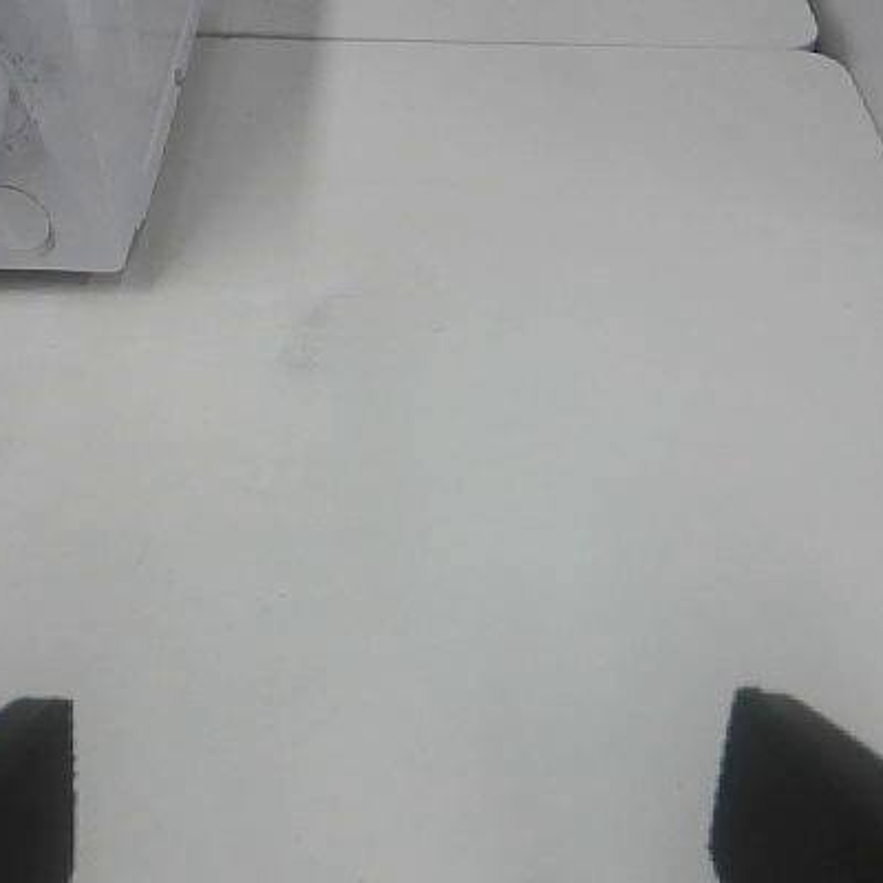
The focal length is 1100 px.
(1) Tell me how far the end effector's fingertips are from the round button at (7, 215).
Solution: Close to 17.1 inches.
